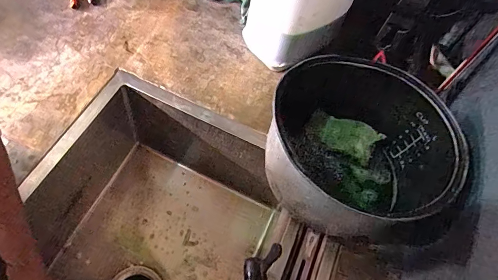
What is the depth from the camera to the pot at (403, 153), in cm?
48.1
